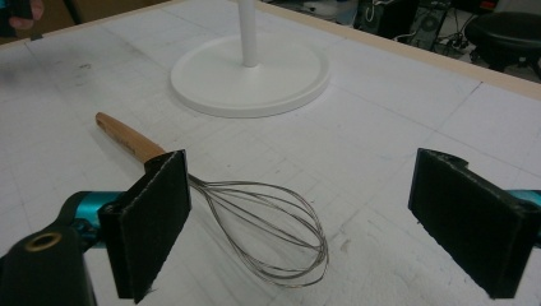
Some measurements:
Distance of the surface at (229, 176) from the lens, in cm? It's roughly 24.0 centimeters from the lens.
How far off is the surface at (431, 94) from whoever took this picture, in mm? Depth: 317 millimeters.
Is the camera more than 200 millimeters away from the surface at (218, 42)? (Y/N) Y
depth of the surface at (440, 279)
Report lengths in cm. Roughly 17.1 centimeters.
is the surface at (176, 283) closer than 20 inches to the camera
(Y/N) Y
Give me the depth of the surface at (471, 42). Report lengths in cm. 101.1 centimeters from the camera.
